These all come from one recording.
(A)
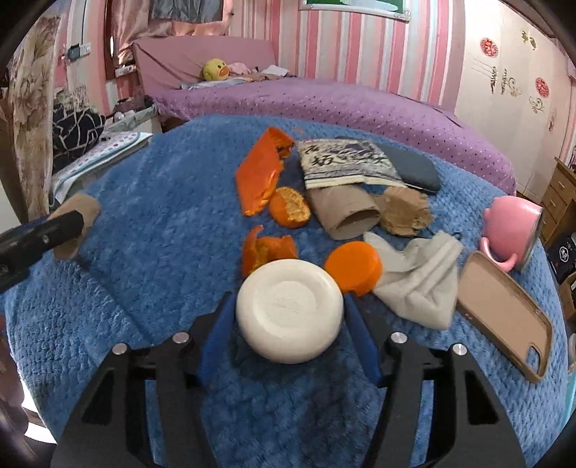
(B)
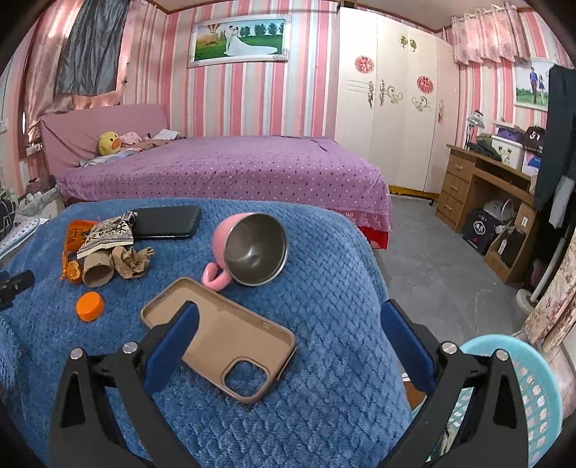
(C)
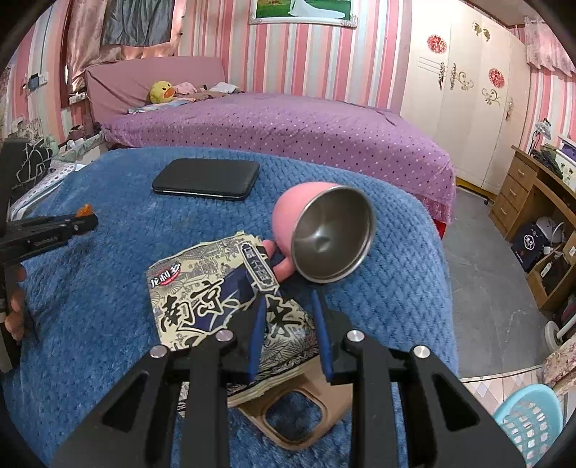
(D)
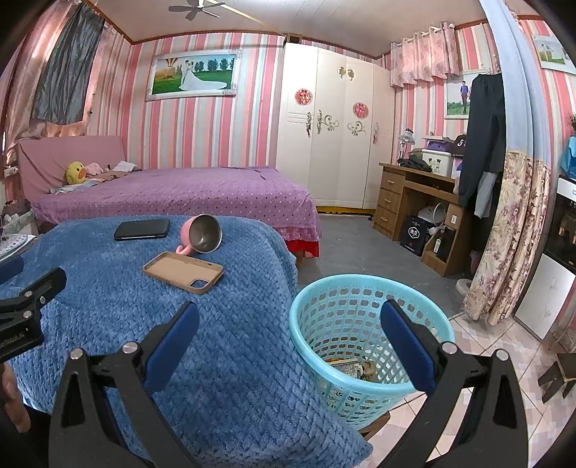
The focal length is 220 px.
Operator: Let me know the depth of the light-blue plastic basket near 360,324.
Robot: 40.8 cm
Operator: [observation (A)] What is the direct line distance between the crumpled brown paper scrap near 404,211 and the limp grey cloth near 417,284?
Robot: 6.9 cm
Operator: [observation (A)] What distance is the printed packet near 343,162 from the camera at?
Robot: 19.2 cm
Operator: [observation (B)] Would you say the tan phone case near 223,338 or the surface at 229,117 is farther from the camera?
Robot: the surface at 229,117
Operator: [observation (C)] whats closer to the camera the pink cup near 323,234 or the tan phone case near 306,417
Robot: the tan phone case
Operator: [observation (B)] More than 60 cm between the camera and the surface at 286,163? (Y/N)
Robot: Y
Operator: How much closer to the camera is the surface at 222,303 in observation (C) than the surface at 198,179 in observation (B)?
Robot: 79.2 cm
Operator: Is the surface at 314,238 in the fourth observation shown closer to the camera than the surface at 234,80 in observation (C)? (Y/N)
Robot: Y
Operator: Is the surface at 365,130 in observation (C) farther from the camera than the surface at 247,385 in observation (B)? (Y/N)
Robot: Y
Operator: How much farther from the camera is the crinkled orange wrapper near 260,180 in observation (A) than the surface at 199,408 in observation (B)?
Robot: 8.1 cm
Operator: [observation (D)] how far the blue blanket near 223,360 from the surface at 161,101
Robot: 338.7 cm
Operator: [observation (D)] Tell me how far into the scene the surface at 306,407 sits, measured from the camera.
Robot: 16.8 cm
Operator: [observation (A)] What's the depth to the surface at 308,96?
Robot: 87.4 cm
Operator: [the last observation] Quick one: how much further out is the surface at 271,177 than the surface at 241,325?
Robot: 141.1 cm
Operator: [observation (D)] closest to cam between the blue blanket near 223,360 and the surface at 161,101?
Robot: the blue blanket near 223,360
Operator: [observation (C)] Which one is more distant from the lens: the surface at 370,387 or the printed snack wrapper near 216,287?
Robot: the printed snack wrapper near 216,287
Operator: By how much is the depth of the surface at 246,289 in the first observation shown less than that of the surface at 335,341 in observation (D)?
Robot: 30.1 cm
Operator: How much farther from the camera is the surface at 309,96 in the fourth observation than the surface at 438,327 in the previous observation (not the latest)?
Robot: 207.3 cm
